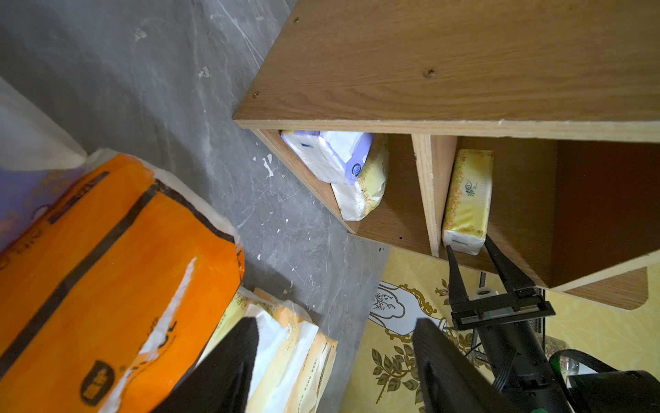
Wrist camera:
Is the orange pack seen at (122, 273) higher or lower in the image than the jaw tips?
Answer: higher
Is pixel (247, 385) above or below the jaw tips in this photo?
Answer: below
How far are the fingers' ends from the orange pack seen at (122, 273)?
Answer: 9.0 centimetres
